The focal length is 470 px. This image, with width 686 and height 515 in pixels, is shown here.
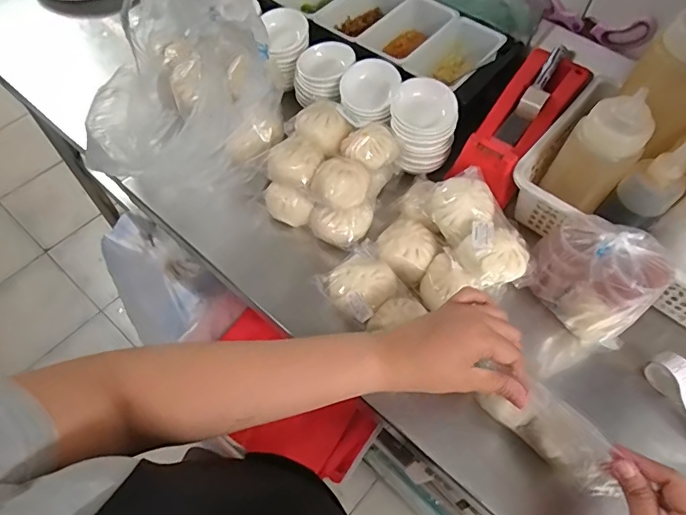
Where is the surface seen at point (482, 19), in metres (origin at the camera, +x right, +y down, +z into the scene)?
(0.184, -0.314, 0.627)

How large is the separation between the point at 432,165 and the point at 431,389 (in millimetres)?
287

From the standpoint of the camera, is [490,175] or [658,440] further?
[658,440]

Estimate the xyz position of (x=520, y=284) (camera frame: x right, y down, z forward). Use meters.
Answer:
(0.187, 0.028, 0.501)

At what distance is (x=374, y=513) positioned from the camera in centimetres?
117.0

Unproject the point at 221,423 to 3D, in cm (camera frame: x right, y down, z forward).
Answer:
(-8.8, 12.0, 34.3)

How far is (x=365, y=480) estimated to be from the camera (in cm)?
117.3

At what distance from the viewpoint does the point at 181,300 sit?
2.138ft

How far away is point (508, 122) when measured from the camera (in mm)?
560

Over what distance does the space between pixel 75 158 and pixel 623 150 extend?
1.08 metres

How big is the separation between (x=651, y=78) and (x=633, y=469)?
13.43 inches

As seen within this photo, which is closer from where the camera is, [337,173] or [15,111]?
[337,173]

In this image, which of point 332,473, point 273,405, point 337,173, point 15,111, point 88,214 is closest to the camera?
point 273,405

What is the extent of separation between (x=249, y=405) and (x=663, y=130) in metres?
0.45

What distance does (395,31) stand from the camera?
2.124ft

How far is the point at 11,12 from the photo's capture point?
79.4cm

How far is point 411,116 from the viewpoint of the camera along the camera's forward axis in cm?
54.3

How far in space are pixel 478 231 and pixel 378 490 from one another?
36.67 inches

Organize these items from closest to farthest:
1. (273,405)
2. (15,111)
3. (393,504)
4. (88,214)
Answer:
(273,405)
(393,504)
(88,214)
(15,111)

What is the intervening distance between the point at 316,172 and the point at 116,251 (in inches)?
15.05

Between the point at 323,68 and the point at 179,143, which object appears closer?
the point at 179,143

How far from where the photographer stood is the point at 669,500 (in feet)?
1.07

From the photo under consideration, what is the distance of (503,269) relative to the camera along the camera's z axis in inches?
18.08
